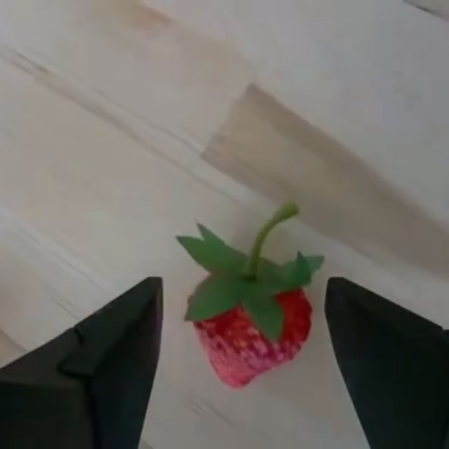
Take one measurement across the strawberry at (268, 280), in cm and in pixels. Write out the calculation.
Physical span ≈ 4.5 cm
Edge pixels: (190, 321), (317, 256)
Apparent span = √((317 − 190)² + (321 − 256)²) = 143 px
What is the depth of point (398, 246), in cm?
12.5
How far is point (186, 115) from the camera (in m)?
0.140
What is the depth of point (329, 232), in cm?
12.8
